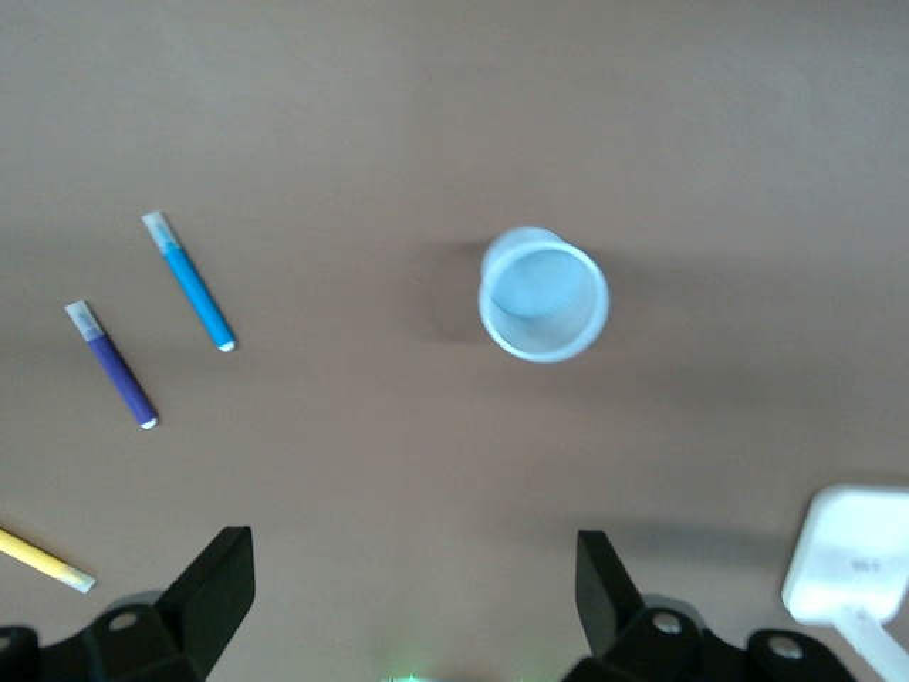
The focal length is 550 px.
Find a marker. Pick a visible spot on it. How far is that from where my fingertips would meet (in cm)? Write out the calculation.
Where the fingertips would meet: at (421, 543), depth ≈ 16.4 cm
Marker: at (156, 223), depth ≈ 47.2 cm
Ahead = object depth − fingertip depth = 47.2 − 16.4 = 30.8 cm
Right of the fingertips ≈ -25.0 cm
Down from the fingertips ≈ -16.3 cm
Straight-line distance = √(ahead² + right² + down²) = √(30.8² + (-25.0)² + (-16.3)²) = 42.9 cm
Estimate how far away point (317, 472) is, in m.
0.56
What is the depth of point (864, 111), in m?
0.44
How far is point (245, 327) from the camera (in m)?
0.51
